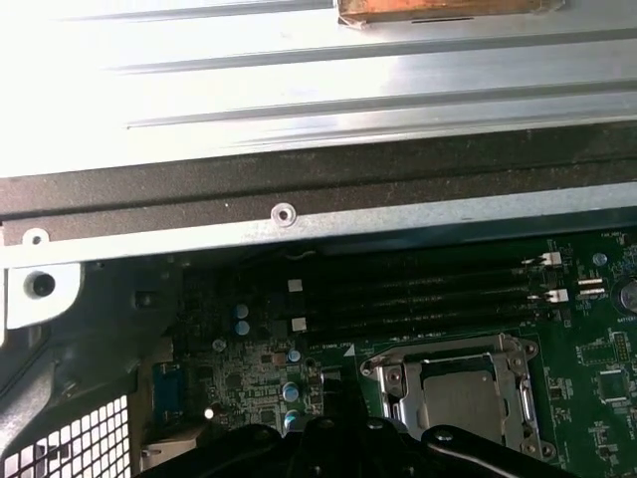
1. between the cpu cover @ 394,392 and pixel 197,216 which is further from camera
the cpu cover @ 394,392
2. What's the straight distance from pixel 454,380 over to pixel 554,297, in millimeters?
about 71 millimeters
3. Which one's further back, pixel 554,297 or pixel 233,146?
pixel 233,146
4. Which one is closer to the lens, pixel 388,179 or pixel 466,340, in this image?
pixel 388,179
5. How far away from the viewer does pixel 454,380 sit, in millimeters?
about 213 millimeters
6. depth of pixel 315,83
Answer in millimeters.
about 267 millimeters
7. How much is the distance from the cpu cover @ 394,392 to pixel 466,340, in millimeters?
about 51 millimeters
